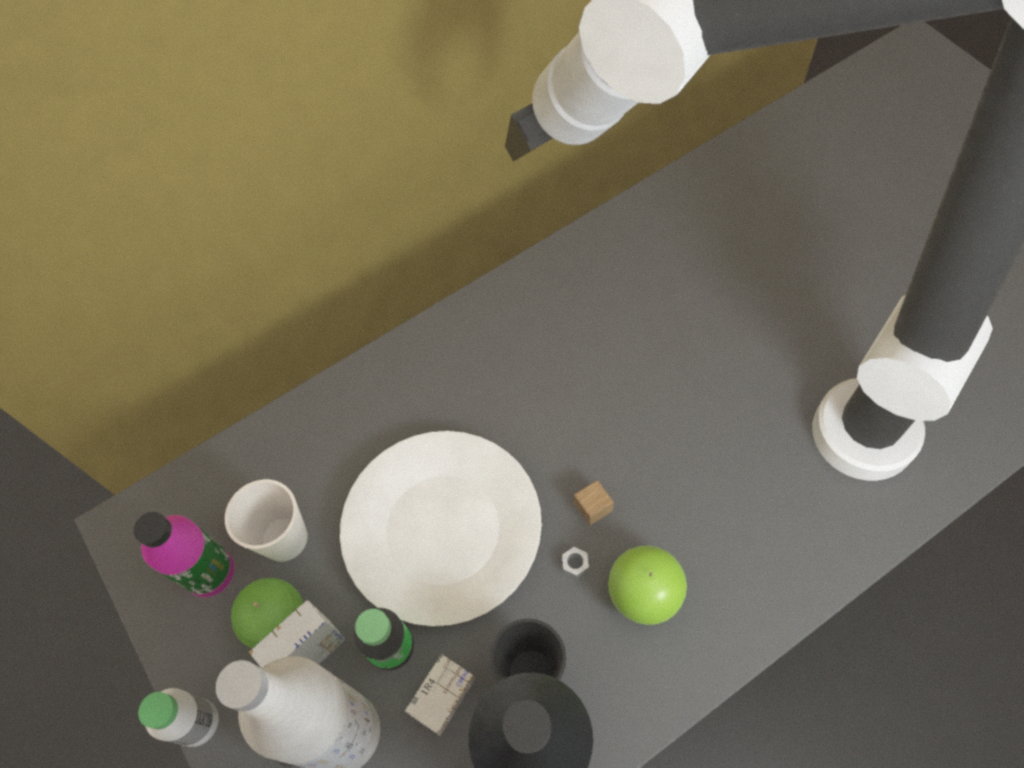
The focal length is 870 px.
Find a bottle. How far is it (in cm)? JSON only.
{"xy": [530, 725], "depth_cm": 54.4}
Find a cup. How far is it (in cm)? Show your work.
Position in the image: (266, 520)
Edge pixels: (230, 500), (306, 535)
Size in pixels = sqrt((306 - 230)**2 + (535 - 500)**2) = 84 px
Actual size ~ 8.4 cm
Depth = focal length * actual size / size in pixels = 870 * 8.4 / 84 = 87.0 cm
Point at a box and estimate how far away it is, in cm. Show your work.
Position in the image: (440, 694)
Edge pixels: (422, 723), (459, 666)
Size in pixels = sqrt((459 - 422)**2 + (723 - 666)**2) = 68 px
Actual size ~ 6.1 cm
Depth = focal length * actual size / size in pixels = 870 * 6.1 / 68 = 78.0 cm
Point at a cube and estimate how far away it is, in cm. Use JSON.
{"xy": [593, 502], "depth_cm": 90.3}
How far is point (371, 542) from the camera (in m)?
0.92
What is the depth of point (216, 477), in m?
0.97
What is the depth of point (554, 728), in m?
0.57
